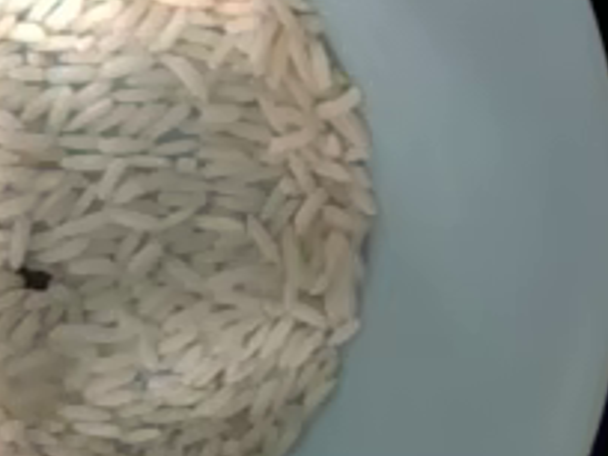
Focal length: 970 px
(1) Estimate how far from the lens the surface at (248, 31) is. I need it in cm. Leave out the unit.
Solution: 11.9
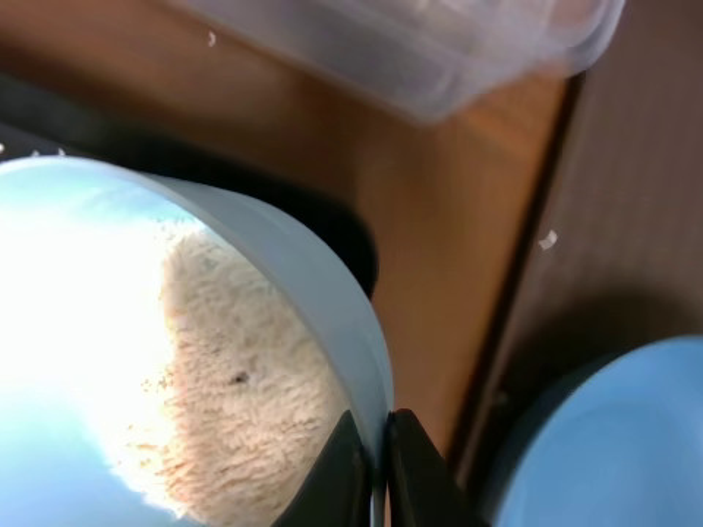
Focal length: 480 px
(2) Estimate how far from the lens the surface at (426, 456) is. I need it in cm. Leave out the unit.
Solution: 7.1
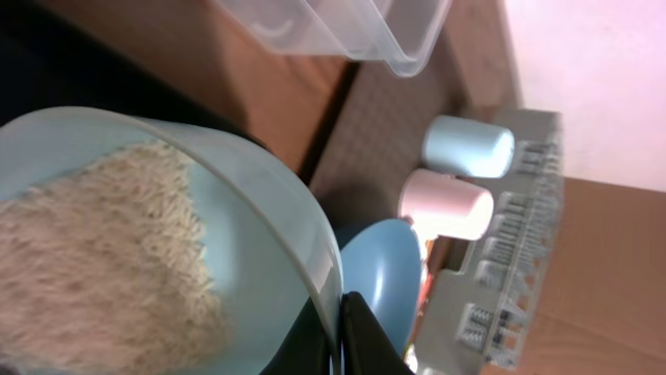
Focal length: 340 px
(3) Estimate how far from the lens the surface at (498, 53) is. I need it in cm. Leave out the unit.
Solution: 55.5
